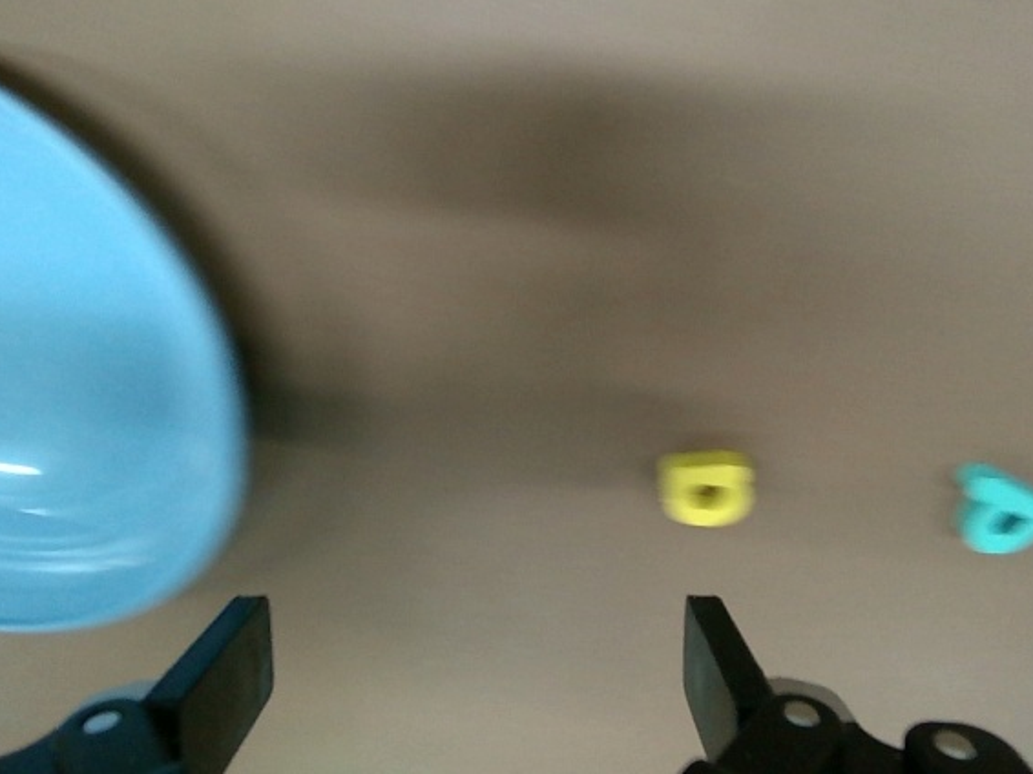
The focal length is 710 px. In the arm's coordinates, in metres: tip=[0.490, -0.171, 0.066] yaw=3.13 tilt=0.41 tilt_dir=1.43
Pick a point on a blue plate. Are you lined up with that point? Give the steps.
Blue plate: at (62, 429)
Where the gripper would land: (503, 431)
Gap right in the picture ≈ -0.143 m
Gap up in the picture ≈ 0.002 m
Picture right, in the arm's axes = (cos(yaw), sin(yaw)) = (cos(3.13), sin(3.13)) = (-1.000, 0.012)
Picture up, in the arm's axes = (-sin(yaw), cos(yaw)) = (-0.012, -1.000)
Move = gap right × picture right + gap up × picture up = -0.143 × (-1.000, 0.012) + 0.002 × (-0.012, -1.000) = (0.143, -0.004) m
Target = tip + move = (0.490, -0.171) + (0.143, -0.004) = (0.633, -0.175) m
Length of the move = √(0.143² + (-0.004)²) = 0.143 m
Lined up (within 0.02 m)? 0.143 ≥ 0.02, so no
